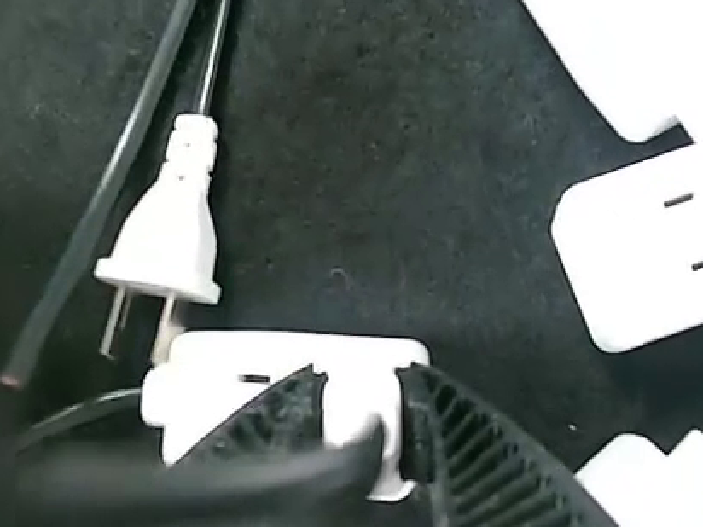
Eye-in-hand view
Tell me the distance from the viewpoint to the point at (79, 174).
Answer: approximately 7.1 in
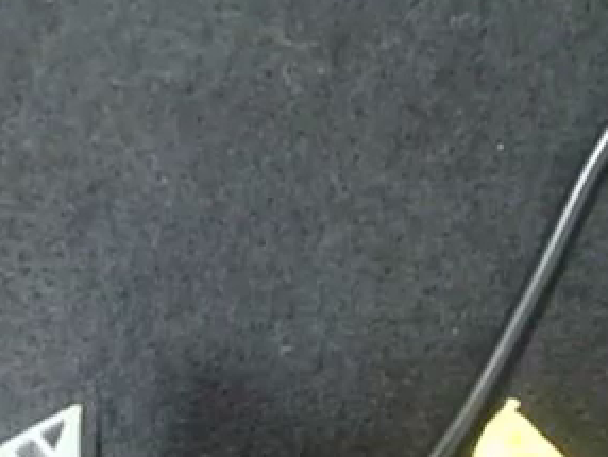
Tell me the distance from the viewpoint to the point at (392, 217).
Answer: approximately 5.6 in
